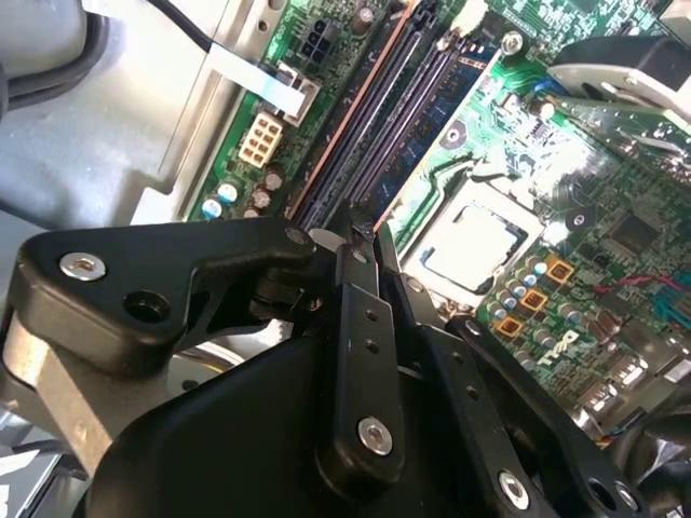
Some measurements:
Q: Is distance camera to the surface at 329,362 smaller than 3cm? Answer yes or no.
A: No
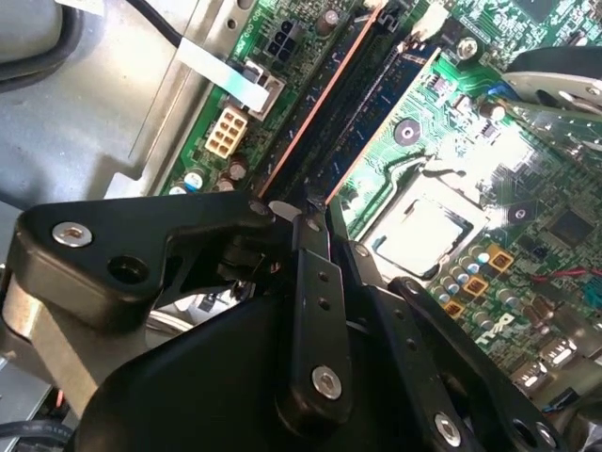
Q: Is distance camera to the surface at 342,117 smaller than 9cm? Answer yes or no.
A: No
